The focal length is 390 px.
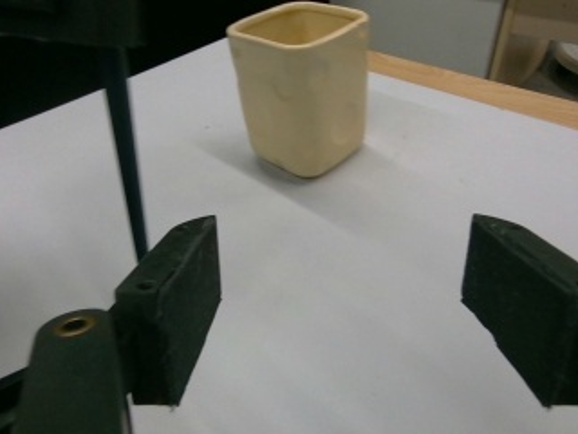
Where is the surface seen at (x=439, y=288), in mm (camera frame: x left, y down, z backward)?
(-90, 42, -229)

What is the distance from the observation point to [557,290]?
0.228ft

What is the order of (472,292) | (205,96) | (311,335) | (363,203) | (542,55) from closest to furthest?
(472,292) → (311,335) → (363,203) → (205,96) → (542,55)

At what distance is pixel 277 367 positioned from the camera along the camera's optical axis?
20.6 cm

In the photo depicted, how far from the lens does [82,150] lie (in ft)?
1.275

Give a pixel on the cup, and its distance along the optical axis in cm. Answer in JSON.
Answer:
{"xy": [300, 85], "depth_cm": 25.5}

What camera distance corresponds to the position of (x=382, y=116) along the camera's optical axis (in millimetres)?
380

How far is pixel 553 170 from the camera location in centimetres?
29.5

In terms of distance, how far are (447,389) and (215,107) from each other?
352mm

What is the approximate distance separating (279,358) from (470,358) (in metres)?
0.099

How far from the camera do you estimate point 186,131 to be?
39.8 cm

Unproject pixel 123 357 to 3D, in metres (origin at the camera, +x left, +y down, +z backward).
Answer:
(0.028, 0.024, -0.068)

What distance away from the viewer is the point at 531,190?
28.1 centimetres

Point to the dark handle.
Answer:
(125, 163)

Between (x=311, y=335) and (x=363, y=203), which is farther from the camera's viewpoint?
(x=363, y=203)

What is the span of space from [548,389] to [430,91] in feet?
1.273

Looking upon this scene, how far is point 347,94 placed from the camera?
0.936ft

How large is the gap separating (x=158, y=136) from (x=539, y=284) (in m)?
0.379

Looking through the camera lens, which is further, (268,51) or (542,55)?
(542,55)
